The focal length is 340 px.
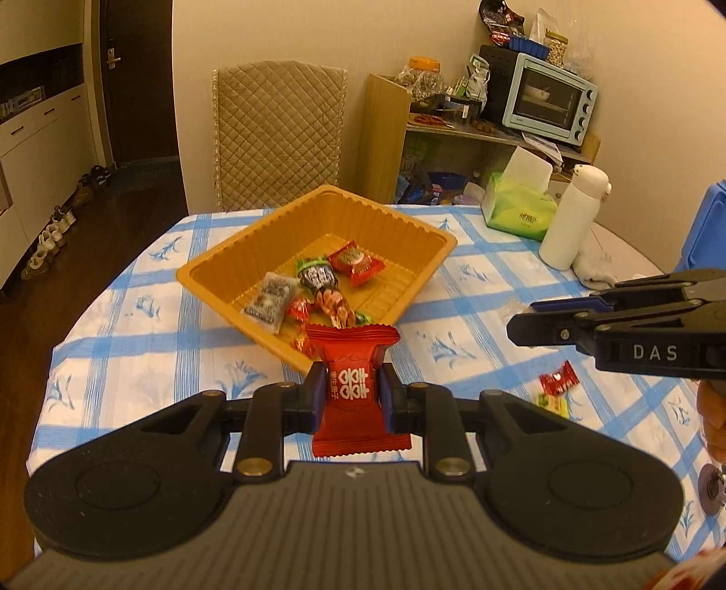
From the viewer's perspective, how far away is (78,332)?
31.0cm

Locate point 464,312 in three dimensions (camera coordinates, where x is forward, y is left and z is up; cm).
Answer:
(41.5, -14.0, -3.1)

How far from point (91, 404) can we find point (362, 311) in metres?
0.326

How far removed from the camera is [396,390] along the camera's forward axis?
10.6 cm

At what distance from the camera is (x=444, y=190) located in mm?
1190

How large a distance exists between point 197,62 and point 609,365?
4.409 feet

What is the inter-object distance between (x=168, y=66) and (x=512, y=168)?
2.698 metres

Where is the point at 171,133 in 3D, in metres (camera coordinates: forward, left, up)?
(2.329, 1.535, 1.289)

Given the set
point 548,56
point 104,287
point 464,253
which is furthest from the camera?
point 104,287

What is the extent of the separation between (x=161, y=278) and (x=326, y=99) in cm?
83.9

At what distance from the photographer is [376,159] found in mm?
1122

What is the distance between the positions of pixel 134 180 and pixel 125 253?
1.043 m

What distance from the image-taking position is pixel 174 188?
212.7 cm

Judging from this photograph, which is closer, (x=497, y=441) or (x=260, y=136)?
(x=497, y=441)

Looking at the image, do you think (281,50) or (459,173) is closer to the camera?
(281,50)

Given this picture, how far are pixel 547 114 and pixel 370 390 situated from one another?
1.357 m

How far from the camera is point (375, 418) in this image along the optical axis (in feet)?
0.456

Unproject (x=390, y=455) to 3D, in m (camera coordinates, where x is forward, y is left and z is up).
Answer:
(0.265, -0.031, -0.145)

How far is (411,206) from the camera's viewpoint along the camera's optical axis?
61.4 cm

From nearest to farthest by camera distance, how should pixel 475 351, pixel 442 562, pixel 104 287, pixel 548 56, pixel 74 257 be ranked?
1. pixel 442 562
2. pixel 475 351
3. pixel 548 56
4. pixel 104 287
5. pixel 74 257

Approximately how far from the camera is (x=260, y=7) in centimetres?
84.3

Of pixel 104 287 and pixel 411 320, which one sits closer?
pixel 411 320

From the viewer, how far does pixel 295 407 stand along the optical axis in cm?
9.2
